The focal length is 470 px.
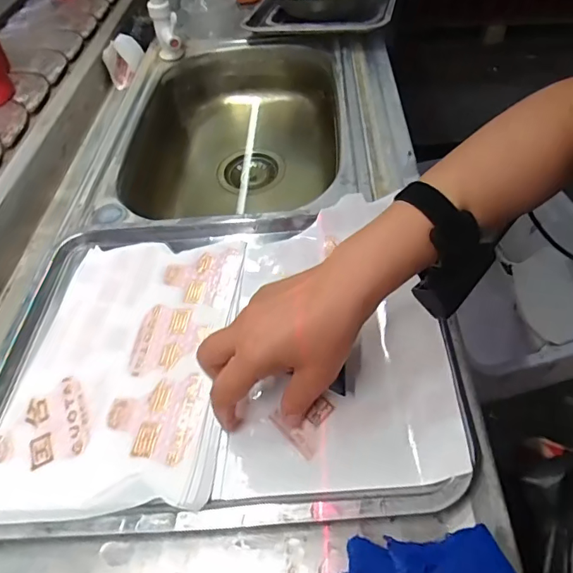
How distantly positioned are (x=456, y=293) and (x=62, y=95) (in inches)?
24.60

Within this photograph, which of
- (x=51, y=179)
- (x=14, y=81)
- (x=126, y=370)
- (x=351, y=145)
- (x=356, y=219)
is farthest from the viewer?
(x=14, y=81)

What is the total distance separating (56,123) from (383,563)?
64.0cm

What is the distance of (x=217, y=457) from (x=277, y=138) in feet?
1.69

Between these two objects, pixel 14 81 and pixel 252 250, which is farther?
pixel 14 81

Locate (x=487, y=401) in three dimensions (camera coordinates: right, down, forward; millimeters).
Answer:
(461, 255, 1081)

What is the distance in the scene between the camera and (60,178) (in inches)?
25.58

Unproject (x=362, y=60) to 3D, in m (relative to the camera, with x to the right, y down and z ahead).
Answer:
(0.127, -0.375, 0.719)

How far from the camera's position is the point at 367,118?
0.61 metres

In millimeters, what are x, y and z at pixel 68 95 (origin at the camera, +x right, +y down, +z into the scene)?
(-313, -279, 667)

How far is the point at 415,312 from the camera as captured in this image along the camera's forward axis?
397mm

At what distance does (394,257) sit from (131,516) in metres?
0.25

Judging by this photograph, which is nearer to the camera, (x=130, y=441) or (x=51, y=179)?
(x=130, y=441)

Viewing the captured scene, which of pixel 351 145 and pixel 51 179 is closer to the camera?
pixel 351 145

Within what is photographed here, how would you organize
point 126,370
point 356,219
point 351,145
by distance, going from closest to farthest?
1. point 126,370
2. point 356,219
3. point 351,145

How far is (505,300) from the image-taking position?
132.8cm

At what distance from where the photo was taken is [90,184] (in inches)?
23.21

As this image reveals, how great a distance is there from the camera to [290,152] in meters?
0.75

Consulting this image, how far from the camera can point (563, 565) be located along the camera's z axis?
356mm

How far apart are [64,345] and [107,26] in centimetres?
67.2

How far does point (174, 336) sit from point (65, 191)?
1.057 ft

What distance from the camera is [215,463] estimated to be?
0.38 metres

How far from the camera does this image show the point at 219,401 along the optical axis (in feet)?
1.14
